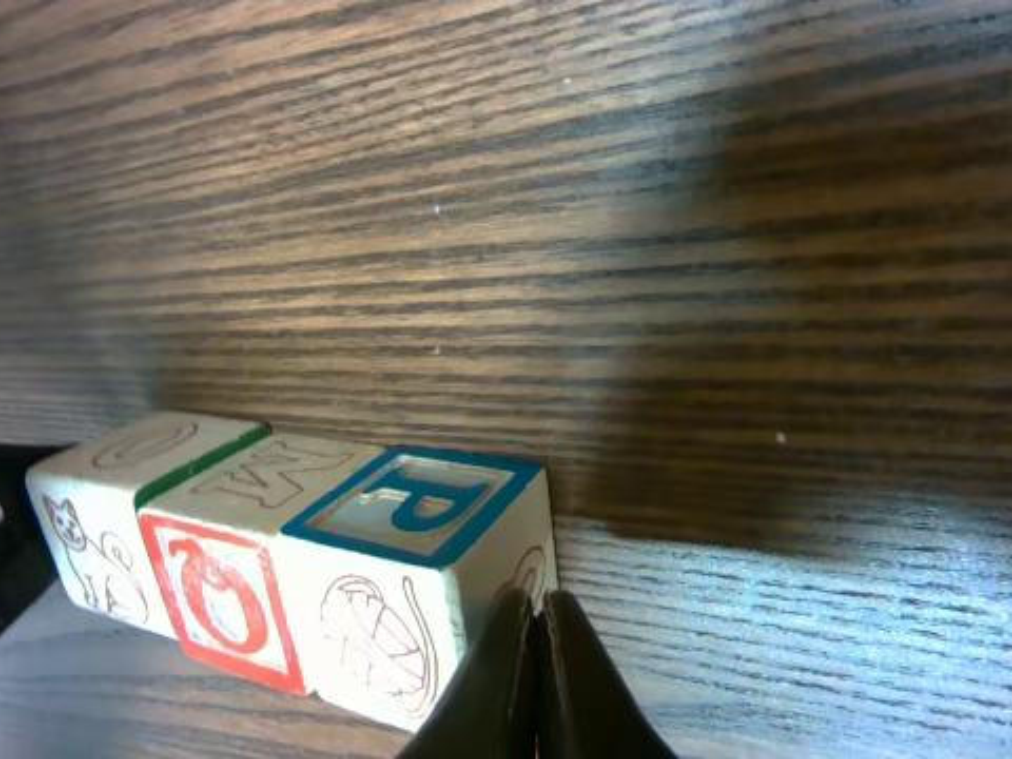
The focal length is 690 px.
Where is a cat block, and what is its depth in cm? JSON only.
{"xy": [102, 477], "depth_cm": 11.5}
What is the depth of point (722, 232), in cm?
8.5
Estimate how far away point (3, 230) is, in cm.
15.0
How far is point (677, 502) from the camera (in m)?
0.101
